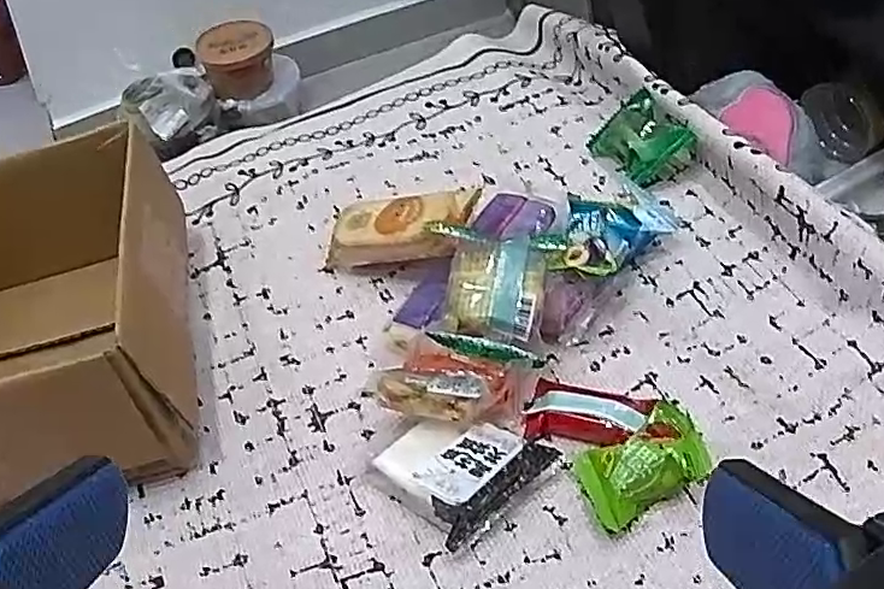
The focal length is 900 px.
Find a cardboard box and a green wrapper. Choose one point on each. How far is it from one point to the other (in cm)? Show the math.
Cardboard box: pixel (35, 330), depth ≈ 54.3 cm
Green wrapper: pixel (624, 477), depth ≈ 37.4 cm
Offset in the image plane ≈ 33.6 cm
Depth offset = 54.3 - 37.4 = 16.9 cm
Distance = √(offset in the image plane² + depth offset²) = √(33.6² + 16.9²) = 37.6 cm
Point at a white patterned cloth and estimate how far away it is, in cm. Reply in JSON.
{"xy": [269, 581], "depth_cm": 39.0}
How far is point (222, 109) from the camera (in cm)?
147.9
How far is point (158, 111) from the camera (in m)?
1.410
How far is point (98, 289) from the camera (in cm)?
56.0
